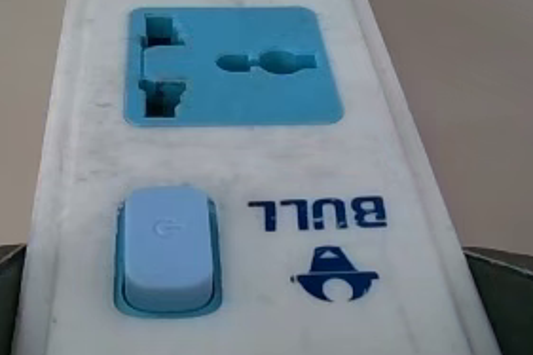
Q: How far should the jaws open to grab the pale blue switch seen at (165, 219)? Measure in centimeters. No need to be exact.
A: 1 centimeter
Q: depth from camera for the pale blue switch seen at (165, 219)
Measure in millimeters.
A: 86 millimeters
